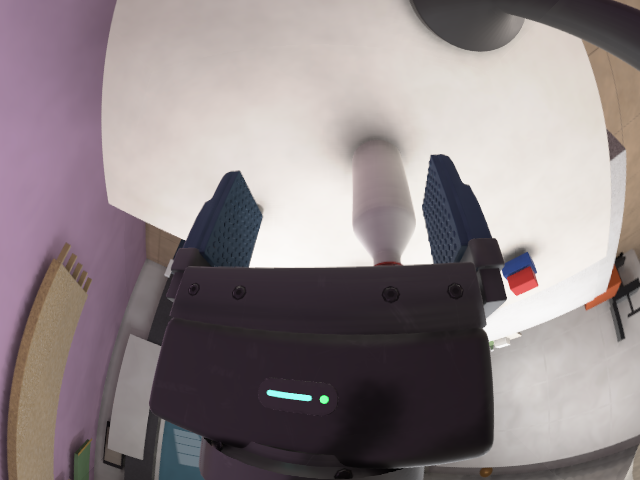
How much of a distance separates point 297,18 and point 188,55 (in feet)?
0.344

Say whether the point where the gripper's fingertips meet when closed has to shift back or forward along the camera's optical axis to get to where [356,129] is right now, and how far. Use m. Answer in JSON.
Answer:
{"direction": "forward", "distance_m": 0.094}

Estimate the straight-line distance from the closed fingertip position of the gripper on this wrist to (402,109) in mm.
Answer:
134

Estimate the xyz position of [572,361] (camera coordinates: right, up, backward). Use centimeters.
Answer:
(304.1, -146.3, -161.1)

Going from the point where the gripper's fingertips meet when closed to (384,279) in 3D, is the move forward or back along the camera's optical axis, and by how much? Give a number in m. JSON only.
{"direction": "back", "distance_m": 0.064}

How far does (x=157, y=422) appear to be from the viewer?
1496 mm

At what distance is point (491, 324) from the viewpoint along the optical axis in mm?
1487

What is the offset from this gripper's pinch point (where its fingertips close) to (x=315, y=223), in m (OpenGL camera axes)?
(-0.014, -0.005, -0.217)

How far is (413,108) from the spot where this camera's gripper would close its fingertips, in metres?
0.139

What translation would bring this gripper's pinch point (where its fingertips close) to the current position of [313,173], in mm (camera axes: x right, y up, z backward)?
(-15, 47, -145)

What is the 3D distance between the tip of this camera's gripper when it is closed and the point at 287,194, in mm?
184

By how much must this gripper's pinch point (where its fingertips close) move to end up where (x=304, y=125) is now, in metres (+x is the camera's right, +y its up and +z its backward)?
(-0.023, 0.083, -0.096)

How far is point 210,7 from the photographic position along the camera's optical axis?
126 mm

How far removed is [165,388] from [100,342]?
7.006ft

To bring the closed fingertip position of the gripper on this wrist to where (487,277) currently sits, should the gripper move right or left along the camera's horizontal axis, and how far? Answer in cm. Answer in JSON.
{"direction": "right", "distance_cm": 4.4}

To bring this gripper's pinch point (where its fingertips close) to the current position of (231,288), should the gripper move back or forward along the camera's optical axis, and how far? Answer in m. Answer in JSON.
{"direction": "back", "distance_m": 0.057}

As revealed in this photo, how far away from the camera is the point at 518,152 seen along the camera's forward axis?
205 mm

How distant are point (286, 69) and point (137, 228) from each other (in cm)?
194.9

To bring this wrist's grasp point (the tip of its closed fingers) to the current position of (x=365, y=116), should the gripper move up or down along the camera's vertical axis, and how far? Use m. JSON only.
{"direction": "up", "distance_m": 0.087}

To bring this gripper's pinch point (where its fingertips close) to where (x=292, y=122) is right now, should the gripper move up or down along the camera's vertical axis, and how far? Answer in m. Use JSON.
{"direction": "up", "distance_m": 0.086}
